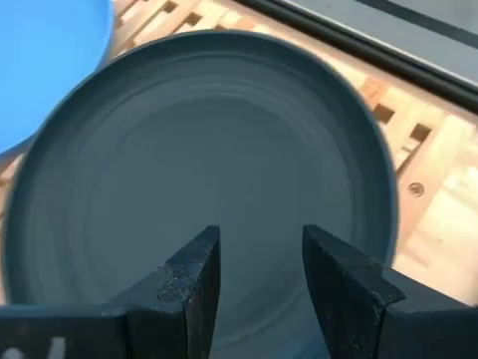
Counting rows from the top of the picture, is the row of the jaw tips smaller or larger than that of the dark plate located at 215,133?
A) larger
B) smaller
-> A
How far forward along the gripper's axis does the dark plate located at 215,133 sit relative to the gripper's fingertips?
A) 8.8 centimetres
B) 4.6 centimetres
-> A
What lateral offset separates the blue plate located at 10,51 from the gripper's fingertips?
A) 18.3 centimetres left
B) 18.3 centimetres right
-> A
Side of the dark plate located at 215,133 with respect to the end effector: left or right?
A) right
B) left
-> B
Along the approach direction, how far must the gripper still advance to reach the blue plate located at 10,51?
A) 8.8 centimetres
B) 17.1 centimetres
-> B
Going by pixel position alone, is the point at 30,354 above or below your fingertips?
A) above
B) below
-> B
